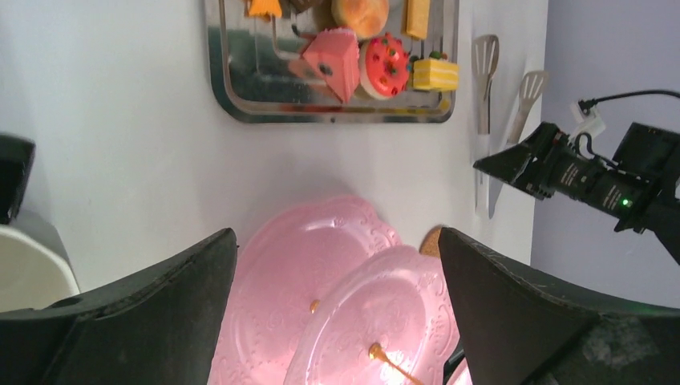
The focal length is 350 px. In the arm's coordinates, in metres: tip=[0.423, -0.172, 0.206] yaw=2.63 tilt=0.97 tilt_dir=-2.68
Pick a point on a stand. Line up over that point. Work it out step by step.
Stand: at (321, 273)
Where the gripper would land: (198, 193)
Gap right in the picture ~ 0.127 m
Gap up in the picture ~ -0.102 m
Picture right, in the arm's axes = (cos(yaw), sin(yaw)) = (cos(2.63), sin(2.63)) = (-0.872, 0.490)
Picture up, in the arm's axes = (-sin(yaw), cos(yaw)) = (-0.490, -0.872)
Move = gap right * picture right + gap up * picture up = 0.127 * (-0.872, 0.490) + (-0.102) * (-0.490, -0.872) = (-0.061, 0.151) m
Target = tip + move = (0.423, -0.172) + (-0.061, 0.151) = (0.362, -0.021) m
Distance to move = sqrt((-0.061)**2 + 0.151**2) = 0.163 m
Lined up to begin with (within 0.02 m)? 0.163 >= 0.02, so no
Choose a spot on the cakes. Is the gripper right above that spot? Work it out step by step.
Cakes: at (382, 66)
Where the gripper would land: (198, 193)
Gap right in the picture ~ 0.192 m
Gap up in the picture ~ 0.126 m
Picture right, in the arm's axes = (cos(yaw), sin(yaw)) = (cos(2.63), sin(2.63)) = (-0.872, 0.490)
Picture up, in the arm's axes = (-sin(yaw), cos(yaw)) = (-0.490, -0.872)
Move = gap right * picture right + gap up * picture up = 0.192 * (-0.872, 0.490) + 0.126 * (-0.490, -0.872) = (-0.229, -0.016) m
Target = tip + move = (0.423, -0.172) + (-0.229, -0.016) = (0.194, -0.188) m
Distance to move = sqrt((-0.229)**2 + (-0.016)**2) = 0.230 m
Lined up (within 0.02 m)? 0.230 >= 0.02, so no
